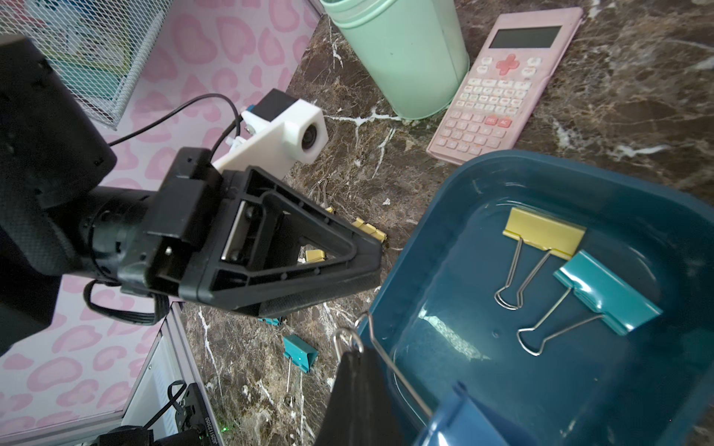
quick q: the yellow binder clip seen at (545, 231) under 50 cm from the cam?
yes
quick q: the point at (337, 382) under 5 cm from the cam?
no
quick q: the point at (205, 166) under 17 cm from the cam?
yes
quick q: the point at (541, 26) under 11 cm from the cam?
no
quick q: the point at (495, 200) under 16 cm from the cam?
no
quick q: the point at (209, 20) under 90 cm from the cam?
yes
